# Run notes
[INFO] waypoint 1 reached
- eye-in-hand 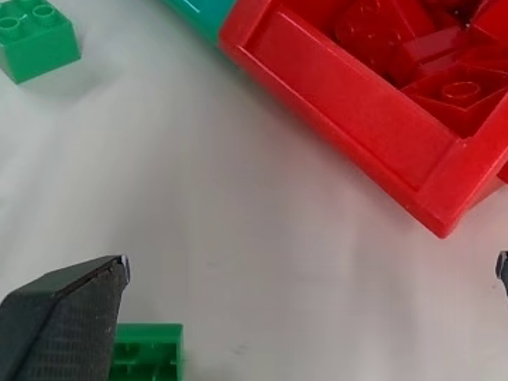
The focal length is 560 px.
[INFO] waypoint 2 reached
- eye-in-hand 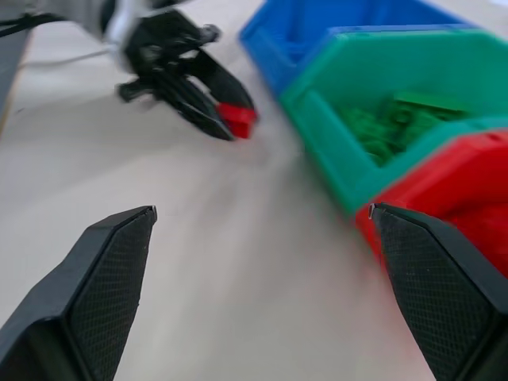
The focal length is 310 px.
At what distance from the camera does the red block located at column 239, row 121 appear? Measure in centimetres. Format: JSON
{"answer_cm": 24.8}
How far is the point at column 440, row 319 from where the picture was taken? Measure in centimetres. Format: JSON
{"answer_cm": 6.8}
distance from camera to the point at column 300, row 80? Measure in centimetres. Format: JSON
{"answer_cm": 24.1}
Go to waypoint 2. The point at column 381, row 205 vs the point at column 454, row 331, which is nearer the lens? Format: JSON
{"answer": "point at column 454, row 331"}
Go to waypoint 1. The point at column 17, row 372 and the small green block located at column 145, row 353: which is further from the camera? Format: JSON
{"answer": "small green block located at column 145, row 353"}
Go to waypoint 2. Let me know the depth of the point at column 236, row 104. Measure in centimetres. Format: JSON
{"answer_cm": 25.5}
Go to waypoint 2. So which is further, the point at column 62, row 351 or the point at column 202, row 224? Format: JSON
{"answer": "point at column 202, row 224"}
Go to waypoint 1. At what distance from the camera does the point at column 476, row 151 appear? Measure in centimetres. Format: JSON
{"answer_cm": 17.3}
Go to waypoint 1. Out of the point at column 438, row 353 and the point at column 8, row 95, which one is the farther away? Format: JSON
{"answer": "point at column 8, row 95"}
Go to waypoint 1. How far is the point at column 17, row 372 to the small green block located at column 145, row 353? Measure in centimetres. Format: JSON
{"answer_cm": 10.3}
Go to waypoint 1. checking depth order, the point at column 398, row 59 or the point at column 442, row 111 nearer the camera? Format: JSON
{"answer": "point at column 442, row 111"}
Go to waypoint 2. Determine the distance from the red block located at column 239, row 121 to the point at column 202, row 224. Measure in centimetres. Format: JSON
{"answer_cm": 9.0}
